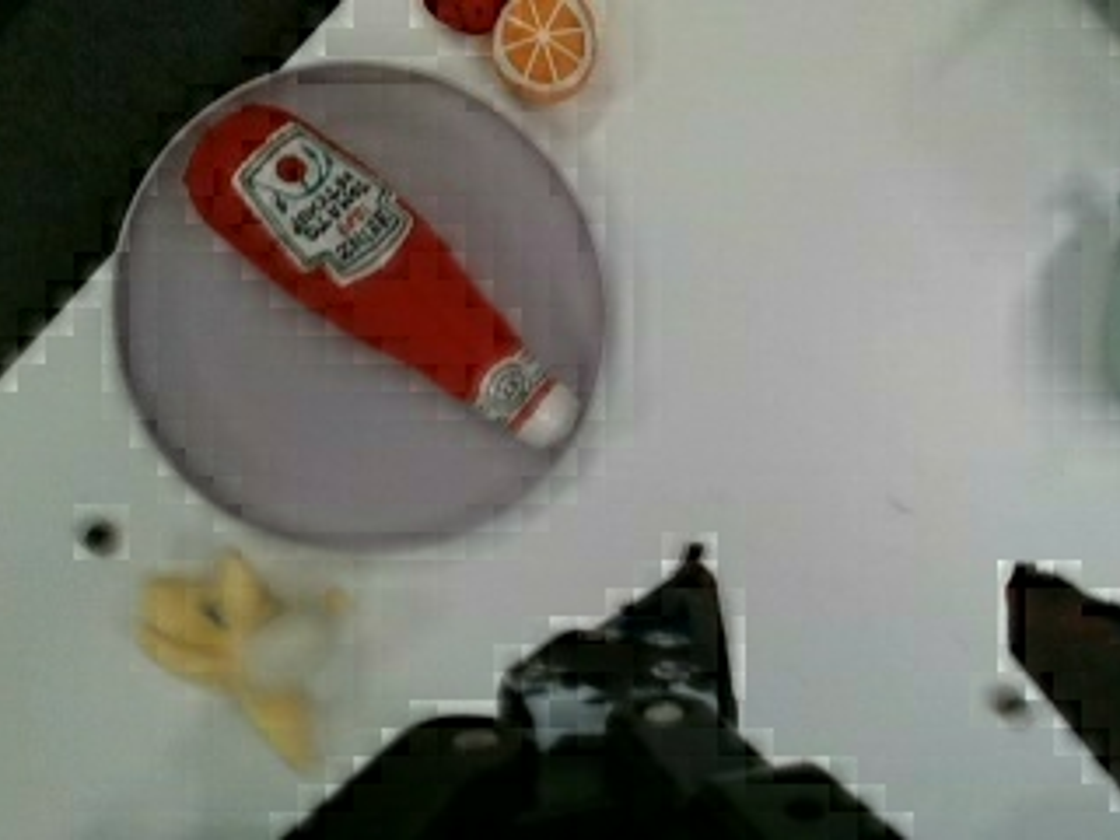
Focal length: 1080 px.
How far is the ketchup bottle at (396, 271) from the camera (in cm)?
51.5
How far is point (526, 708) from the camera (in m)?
0.110
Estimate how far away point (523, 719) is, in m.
0.110
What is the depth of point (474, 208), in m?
0.548
